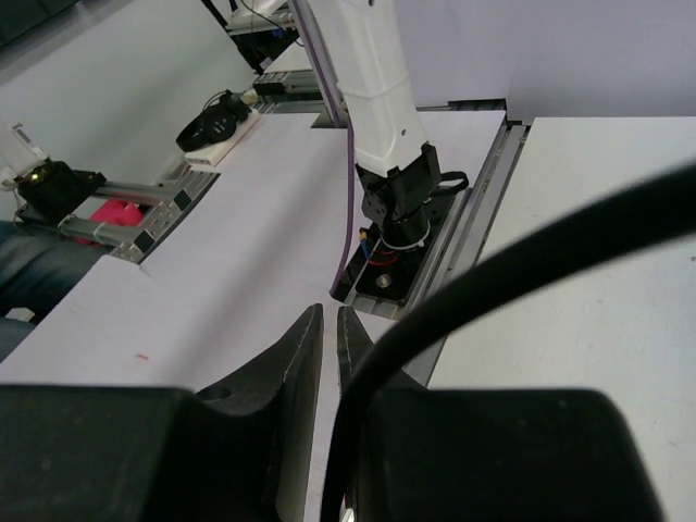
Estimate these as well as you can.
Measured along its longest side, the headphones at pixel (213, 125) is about 151 mm.
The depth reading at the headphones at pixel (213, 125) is 851 mm.
